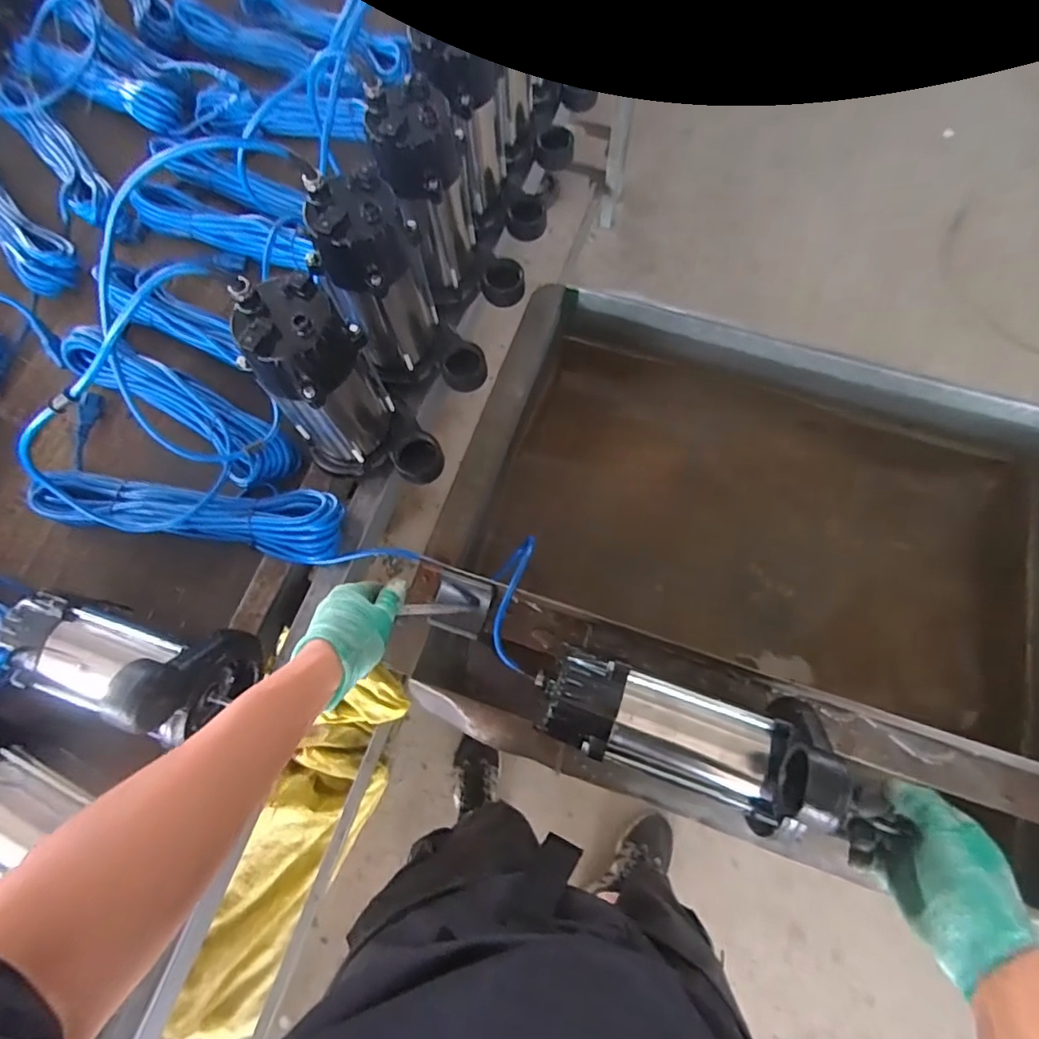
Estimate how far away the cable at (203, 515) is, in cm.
62.7
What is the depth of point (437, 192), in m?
0.572
